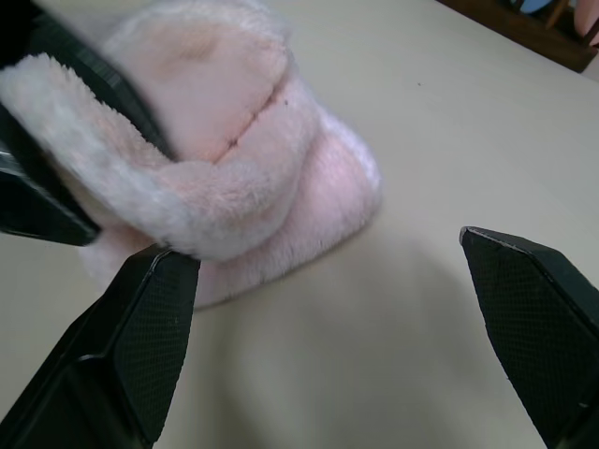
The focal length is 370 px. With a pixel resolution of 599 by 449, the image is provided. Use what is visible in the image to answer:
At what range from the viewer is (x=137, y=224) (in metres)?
0.073

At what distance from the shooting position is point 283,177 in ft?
0.336

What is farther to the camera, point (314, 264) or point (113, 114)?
point (314, 264)

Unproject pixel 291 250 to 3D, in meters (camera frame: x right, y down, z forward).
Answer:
(-0.001, 0.010, 0.135)

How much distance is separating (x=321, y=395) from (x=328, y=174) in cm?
8.1

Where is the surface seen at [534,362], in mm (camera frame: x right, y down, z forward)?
(46, 27, 70)

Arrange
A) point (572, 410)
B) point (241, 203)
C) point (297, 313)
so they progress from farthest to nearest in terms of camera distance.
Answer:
point (297, 313), point (241, 203), point (572, 410)

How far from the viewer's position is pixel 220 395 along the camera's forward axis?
0.107m

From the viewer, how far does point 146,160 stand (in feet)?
0.244

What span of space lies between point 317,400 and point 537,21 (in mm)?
414

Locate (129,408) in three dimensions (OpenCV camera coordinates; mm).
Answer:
(-28, 31, 61)

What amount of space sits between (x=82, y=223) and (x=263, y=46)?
77mm

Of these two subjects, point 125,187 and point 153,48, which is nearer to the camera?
point 125,187

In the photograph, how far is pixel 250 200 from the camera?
3.46 inches

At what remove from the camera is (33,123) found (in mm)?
66

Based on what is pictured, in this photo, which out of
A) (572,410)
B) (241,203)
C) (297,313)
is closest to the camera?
(572,410)

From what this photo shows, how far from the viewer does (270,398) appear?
0.357 ft

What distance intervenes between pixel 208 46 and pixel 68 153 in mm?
64

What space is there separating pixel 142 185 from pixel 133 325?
0.026 meters

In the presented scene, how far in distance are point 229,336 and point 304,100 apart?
8.0 centimetres

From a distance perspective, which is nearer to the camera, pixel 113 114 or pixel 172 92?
pixel 113 114

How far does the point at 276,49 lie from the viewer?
0.384ft

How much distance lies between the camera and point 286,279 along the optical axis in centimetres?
13.4
